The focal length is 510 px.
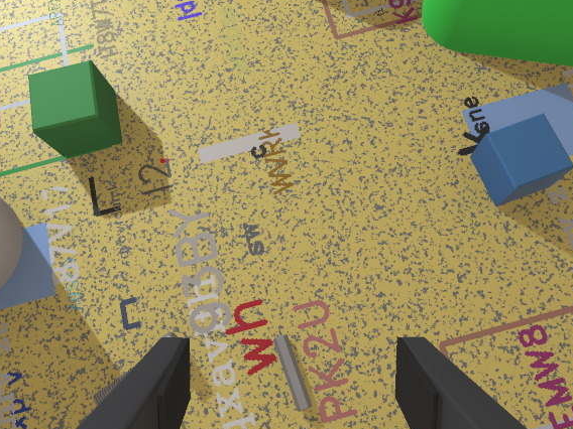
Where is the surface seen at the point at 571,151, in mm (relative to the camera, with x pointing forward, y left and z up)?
(262, -148, 33)

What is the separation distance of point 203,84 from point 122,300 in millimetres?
128

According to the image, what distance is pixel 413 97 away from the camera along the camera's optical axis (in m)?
0.277

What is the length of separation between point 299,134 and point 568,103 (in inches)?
5.71

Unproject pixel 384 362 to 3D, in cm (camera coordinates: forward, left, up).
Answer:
(23.9, -4.6, -7.0)

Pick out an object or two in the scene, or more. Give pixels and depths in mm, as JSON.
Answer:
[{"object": "cube", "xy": [521, 159], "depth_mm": 232}, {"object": "block", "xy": [74, 109], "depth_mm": 252}]

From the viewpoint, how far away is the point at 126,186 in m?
0.275

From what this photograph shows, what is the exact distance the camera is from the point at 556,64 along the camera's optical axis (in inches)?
10.89

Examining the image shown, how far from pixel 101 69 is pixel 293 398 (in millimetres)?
213

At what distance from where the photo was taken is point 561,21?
0.805 feet

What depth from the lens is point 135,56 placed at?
298mm

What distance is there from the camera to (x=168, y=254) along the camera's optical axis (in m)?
0.262

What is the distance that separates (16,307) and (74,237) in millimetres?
45

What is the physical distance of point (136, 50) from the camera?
0.299 metres

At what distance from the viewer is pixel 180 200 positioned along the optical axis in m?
0.270
